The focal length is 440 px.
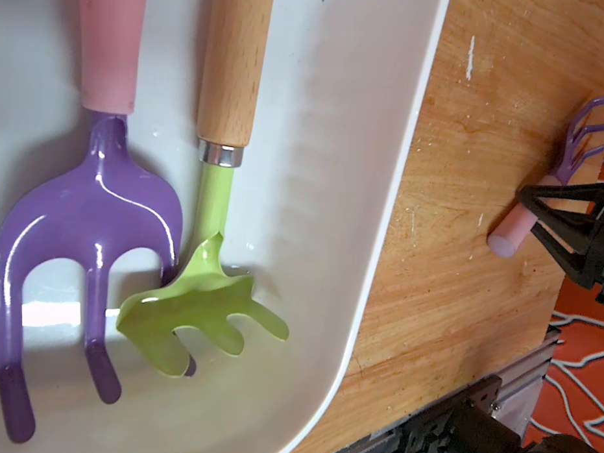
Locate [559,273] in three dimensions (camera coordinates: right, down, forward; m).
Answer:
(0.346, 0.060, 0.597)

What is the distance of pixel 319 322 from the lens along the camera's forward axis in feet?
0.674

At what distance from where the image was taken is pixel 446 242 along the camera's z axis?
369mm

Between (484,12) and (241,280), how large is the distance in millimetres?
243

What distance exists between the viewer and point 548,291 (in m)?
0.587

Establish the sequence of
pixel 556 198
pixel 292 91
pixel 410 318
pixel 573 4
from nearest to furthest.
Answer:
pixel 292 91 → pixel 410 318 → pixel 573 4 → pixel 556 198

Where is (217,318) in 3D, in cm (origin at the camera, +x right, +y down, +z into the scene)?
(-4.0, 4.1, 20.4)

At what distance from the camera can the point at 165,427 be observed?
0.571 feet

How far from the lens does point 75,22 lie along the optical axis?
0.149 meters

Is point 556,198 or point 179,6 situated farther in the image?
point 556,198

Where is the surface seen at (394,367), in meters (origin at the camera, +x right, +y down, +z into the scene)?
(0.078, 0.112, 0.372)

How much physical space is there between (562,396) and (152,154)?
763mm

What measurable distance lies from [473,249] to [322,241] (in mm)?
248

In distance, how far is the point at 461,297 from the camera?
417mm

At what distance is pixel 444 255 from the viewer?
373 mm

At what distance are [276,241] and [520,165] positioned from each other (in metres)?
0.297

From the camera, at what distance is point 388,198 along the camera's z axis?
18.7 cm

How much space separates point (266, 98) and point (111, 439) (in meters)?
0.152

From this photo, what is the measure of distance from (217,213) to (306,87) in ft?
0.243

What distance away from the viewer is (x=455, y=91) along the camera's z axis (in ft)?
1.033

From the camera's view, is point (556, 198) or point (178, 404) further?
point (556, 198)

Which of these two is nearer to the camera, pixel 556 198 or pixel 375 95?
pixel 375 95

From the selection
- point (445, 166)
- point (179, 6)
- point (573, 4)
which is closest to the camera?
point (179, 6)
